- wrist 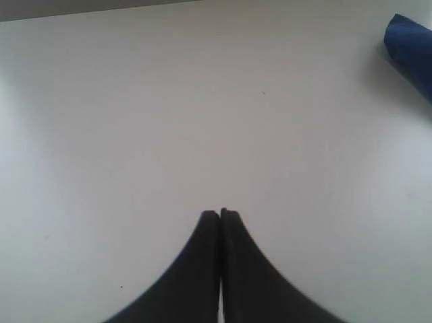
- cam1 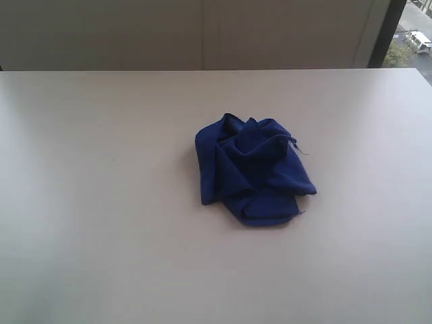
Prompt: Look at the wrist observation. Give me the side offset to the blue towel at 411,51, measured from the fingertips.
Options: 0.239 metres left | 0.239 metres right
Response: 0.239 metres right

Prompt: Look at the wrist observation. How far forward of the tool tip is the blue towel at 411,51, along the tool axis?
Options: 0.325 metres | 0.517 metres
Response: 0.325 metres

